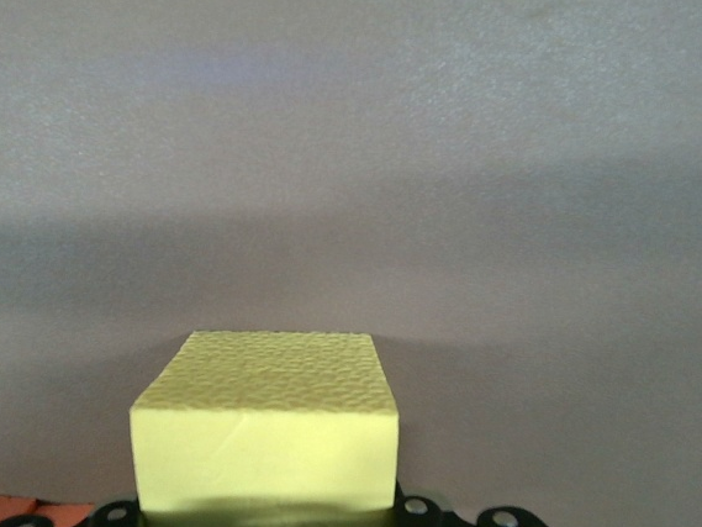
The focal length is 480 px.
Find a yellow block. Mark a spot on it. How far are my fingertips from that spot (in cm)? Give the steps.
Where the fingertips would meet: at (278, 459), depth ≈ 16.4 cm
Yellow block: at (262, 419), depth ≈ 10.2 cm
Ahead = object depth − fingertip depth = 10.2 − 16.4 = -6.2 cm
Right of the fingertips ≈ 0.0 cm
Down from the fingertips ≈ -3.1 cm
Straight-line distance = √(ahead² + right² + down²) = √((-6.2)² + 0.0² + (-3.1)²) = 6.9 cm
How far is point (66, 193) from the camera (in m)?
0.15
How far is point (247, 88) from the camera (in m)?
0.14
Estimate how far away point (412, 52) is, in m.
0.14
